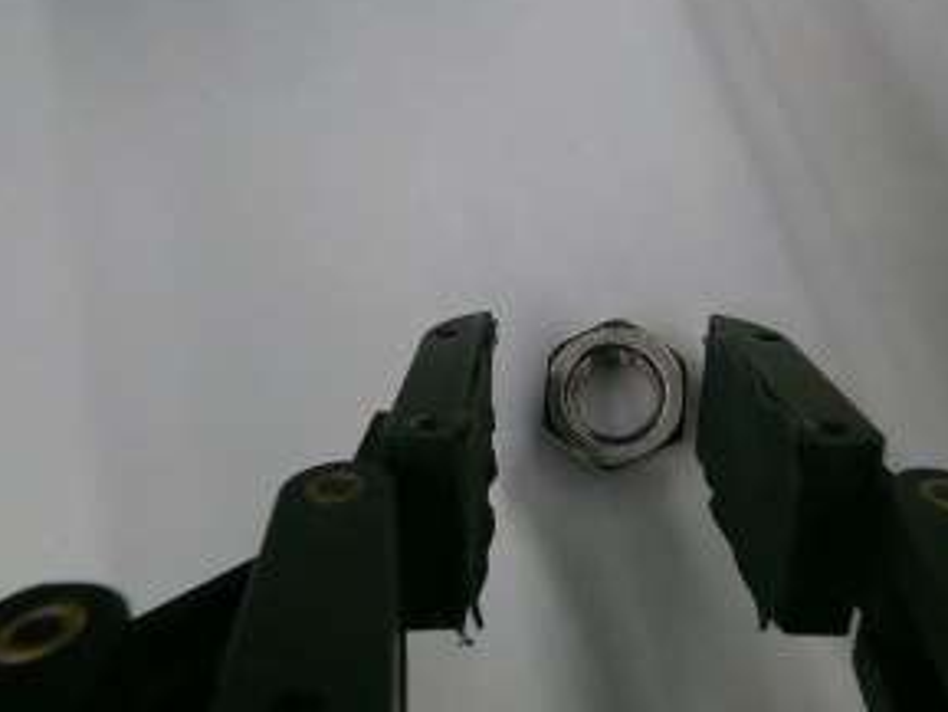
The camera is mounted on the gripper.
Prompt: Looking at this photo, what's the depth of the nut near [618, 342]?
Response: 96 mm

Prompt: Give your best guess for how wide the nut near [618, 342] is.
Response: 20 mm

